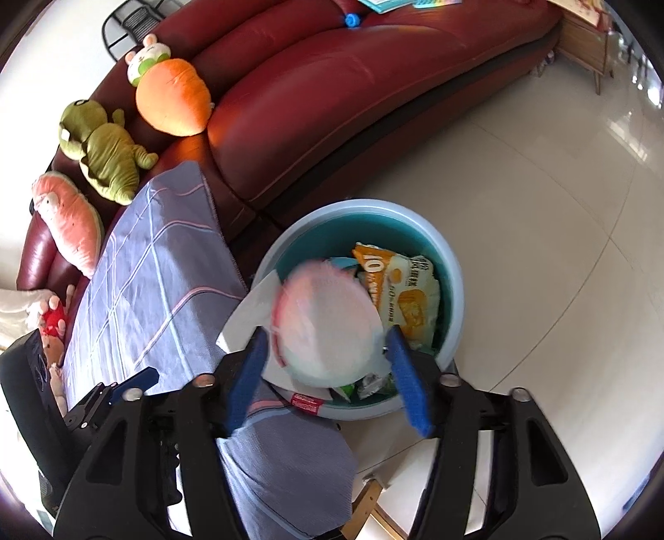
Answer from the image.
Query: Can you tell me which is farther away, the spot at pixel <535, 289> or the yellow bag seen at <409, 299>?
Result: spot at pixel <535, 289>
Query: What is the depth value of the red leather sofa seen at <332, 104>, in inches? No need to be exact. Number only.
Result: 18
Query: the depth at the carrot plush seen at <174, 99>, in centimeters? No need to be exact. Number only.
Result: 57
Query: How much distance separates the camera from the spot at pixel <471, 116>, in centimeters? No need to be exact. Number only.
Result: 74
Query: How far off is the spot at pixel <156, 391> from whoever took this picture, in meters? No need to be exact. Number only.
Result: 0.23
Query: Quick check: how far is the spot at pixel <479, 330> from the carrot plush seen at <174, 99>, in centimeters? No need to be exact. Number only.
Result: 111
